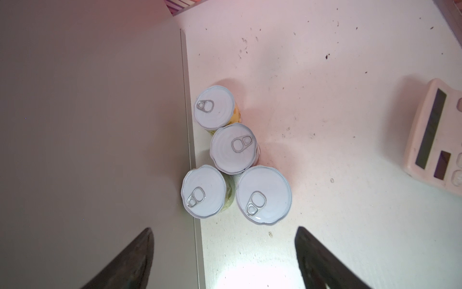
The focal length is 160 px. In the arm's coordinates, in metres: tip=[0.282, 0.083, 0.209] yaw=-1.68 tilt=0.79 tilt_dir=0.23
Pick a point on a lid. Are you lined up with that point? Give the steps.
Lid: pixel (263, 193)
Where the gripper would land, going straight down: (252, 210)
Gap right in the picture ~ 0.017 m
Gap up in the picture ~ 0.022 m
Picture right, in the arm's axes = (cos(yaw), sin(yaw)) = (cos(-1.68), sin(-1.68)) = (-0.109, -0.994)
Picture up, in the arm's axes = (-sin(yaw), cos(yaw)) = (0.994, -0.109)
Move = gap right * picture right + gap up * picture up = 0.017 * (-0.109, -0.994) + 0.022 * (0.994, -0.109) = (0.020, -0.019) m
Goal = tip + move = (0.282, 0.083) + (0.020, -0.019) = (0.302, 0.064) m
Length of the move = sqrt(0.020**2 + (-0.019)**2) = 0.028 m
Lined up (within 0.02 m)? 0.028 >= 0.02, so no
